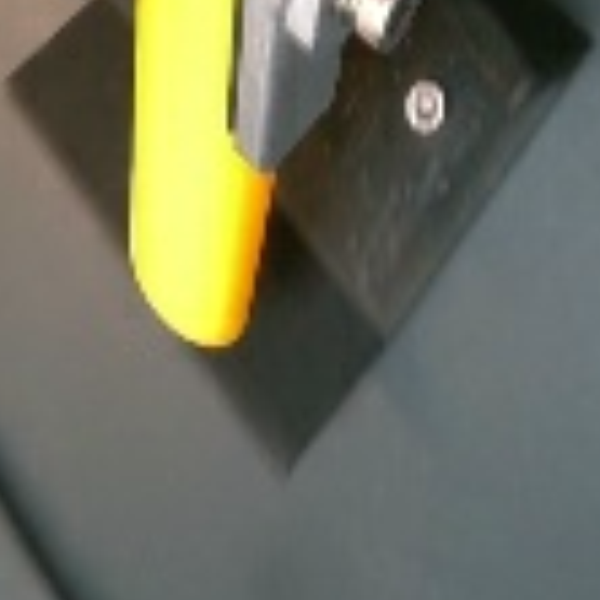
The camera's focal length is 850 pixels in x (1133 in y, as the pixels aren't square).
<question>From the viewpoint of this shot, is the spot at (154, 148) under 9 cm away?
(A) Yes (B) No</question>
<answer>(B)</answer>
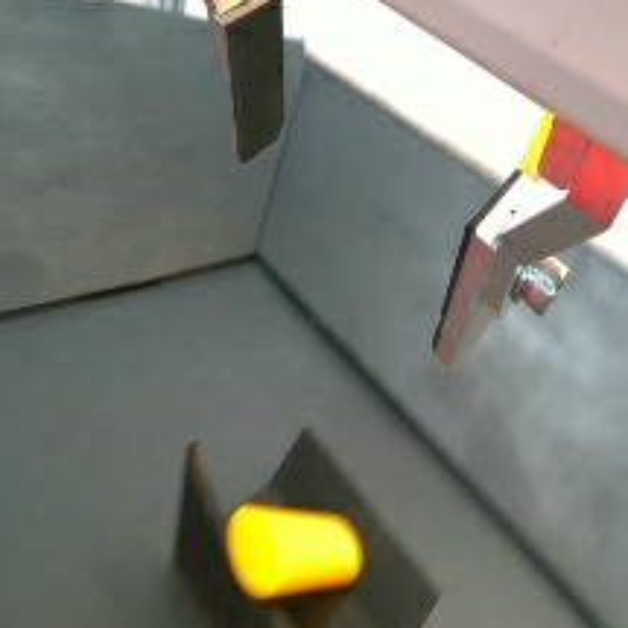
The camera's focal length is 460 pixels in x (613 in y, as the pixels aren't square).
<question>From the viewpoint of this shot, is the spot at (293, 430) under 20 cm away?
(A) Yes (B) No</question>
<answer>(B)</answer>
